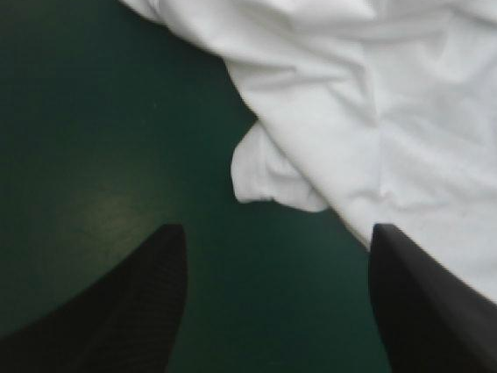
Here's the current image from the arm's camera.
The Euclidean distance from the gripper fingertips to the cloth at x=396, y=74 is 0.185 m.
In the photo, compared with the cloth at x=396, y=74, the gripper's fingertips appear lower.
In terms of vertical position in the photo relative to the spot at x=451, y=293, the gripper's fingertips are further up.
